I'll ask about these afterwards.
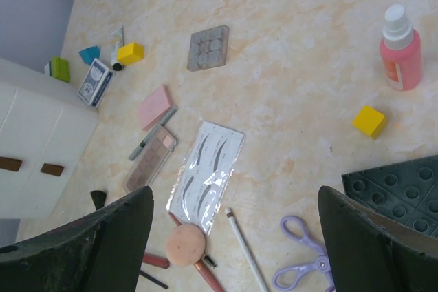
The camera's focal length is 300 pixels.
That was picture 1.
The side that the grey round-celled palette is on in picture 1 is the right.
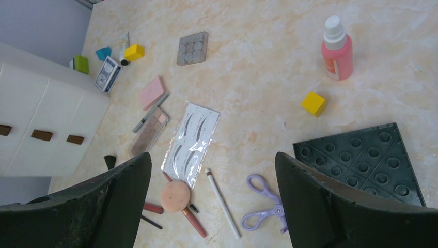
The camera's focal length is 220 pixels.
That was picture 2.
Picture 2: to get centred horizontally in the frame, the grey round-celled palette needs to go left.
